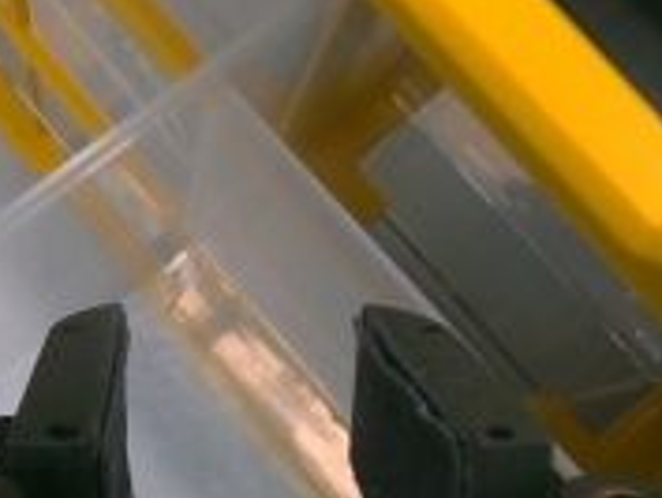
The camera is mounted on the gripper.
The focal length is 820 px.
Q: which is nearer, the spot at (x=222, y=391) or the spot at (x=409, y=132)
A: spot at (x=409, y=132)
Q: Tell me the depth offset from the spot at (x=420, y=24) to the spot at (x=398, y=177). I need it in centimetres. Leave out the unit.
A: 10.5
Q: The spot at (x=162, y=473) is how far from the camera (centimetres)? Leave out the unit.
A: 37.9
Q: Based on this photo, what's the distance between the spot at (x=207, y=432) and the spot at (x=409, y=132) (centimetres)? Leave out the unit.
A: 21.8
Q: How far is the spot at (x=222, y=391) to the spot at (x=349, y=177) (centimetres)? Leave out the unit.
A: 20.0
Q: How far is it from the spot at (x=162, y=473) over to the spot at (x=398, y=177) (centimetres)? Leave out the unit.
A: 22.0
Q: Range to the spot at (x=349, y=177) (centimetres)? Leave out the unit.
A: 22.7
